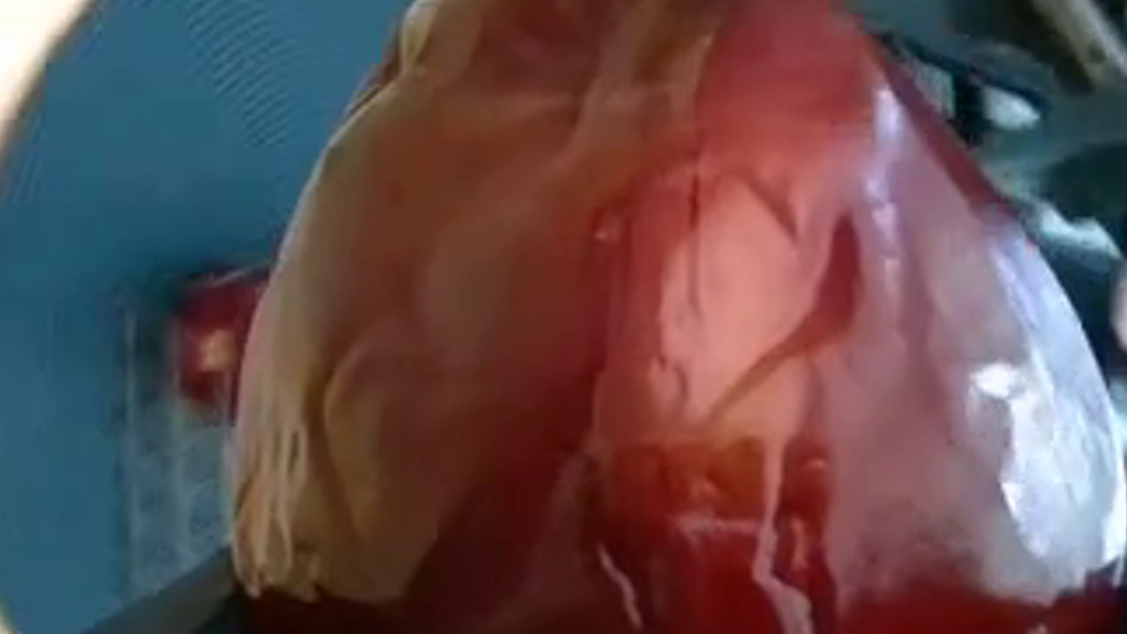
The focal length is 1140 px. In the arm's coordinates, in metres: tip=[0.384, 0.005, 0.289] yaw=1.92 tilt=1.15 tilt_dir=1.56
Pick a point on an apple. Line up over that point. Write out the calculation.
Apple: pixel (673, 457)
Where the gripper would land: left of the picture
Offset right in the picture ≈ -0.020 m, ignoring height (the point only appears right of the landing spot because of the viewpoint)
Offset up in the picture ≈ 0.036 m
Picture right, in the arm's axes = (cos(yaw), sin(yaw)) = (cos(1.92), sin(1.92)) = (-0.342, 0.940)
Picture up, in the arm's axes = (-sin(yaw), cos(yaw)) = (-0.940, -0.342)
Move = offset right × picture right + offset up × picture up = -0.020 × (-0.342, 0.940) + 0.036 × (-0.940, -0.342) = (-0.027, -0.031) m
Target = tip + move = (0.384, 0.005) + (-0.027, -0.031) = (0.357, -0.026) m
Length of the move = √((-0.027)² + (-0.031)²) = 0.041 m
Already lined up (within 0.02 m)? 0.041 ≥ 0.02, so no
